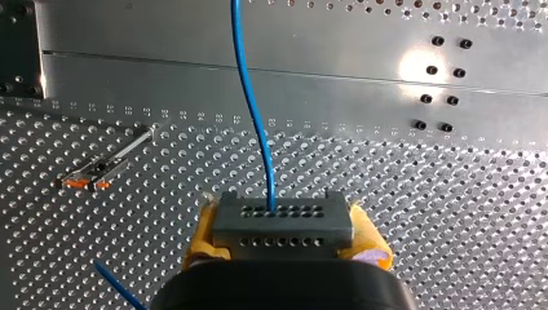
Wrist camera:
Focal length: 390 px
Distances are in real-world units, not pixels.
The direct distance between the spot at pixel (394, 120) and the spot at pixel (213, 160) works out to 21 cm.
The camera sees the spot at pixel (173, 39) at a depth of 41 cm.
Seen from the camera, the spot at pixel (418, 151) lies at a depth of 45 cm.
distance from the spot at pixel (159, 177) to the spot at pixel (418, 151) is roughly 30 cm
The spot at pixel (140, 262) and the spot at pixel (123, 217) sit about 7 cm from each other.
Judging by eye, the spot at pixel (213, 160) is 45 cm from the camera.
